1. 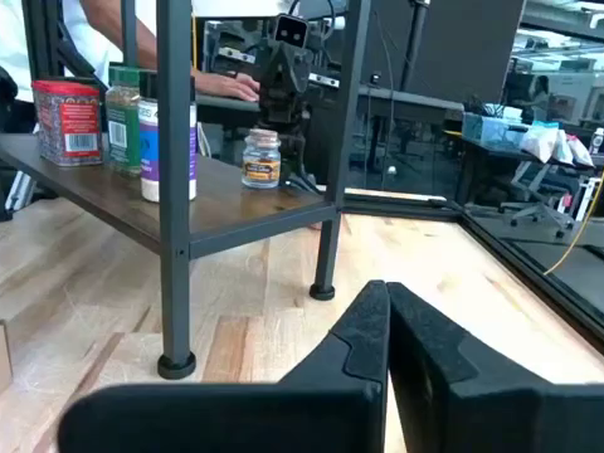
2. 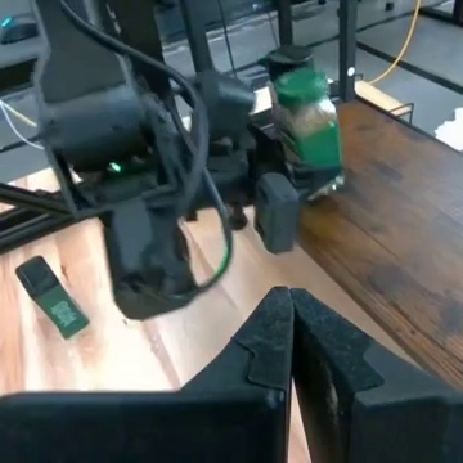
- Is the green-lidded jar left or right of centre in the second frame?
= right
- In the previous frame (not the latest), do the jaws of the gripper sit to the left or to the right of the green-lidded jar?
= right
